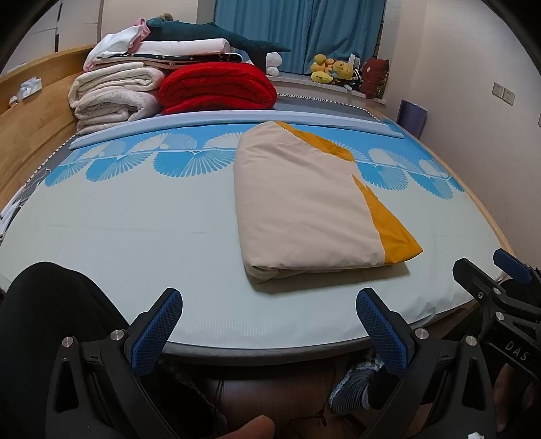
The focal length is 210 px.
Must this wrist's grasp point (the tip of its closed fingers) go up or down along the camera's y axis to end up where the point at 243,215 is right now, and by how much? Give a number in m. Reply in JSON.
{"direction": "up", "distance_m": 0.056}

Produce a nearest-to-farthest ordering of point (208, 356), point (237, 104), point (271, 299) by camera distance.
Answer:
point (208, 356) < point (271, 299) < point (237, 104)

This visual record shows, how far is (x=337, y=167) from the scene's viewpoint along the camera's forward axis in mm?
411

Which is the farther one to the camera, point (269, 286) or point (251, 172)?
point (251, 172)

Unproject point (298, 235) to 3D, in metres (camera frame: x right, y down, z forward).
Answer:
(0.041, 0.009, 0.286)

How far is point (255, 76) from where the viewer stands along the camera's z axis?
702mm

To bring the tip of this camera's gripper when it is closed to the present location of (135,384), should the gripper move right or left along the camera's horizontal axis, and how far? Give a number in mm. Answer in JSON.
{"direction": "left", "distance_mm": 43}

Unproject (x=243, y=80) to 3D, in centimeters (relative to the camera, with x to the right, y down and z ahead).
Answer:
(-10.4, -61.4, 69.1)

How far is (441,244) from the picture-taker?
0.405m

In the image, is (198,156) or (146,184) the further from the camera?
(198,156)

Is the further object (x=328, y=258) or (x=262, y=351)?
(x=328, y=258)

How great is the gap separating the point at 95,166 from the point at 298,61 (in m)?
1.881

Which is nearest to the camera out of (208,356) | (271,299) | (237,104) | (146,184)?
(208,356)

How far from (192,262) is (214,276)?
0.043 metres

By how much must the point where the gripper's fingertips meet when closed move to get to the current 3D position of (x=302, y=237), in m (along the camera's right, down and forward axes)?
(0.047, -0.023, 0.155)

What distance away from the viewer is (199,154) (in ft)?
1.802

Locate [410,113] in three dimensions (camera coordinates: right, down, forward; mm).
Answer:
(993, -812, 1031)

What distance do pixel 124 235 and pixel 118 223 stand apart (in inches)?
2.05

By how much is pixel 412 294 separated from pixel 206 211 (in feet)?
1.383

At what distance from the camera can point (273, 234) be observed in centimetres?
28.8

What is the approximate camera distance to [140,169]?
0.492 metres

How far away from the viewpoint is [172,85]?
63.7 cm

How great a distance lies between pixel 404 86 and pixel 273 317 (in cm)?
170.2

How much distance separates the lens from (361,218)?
331mm

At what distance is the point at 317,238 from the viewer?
28.8 cm

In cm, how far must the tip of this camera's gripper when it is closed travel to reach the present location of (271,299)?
16.0

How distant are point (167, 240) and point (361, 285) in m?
0.332
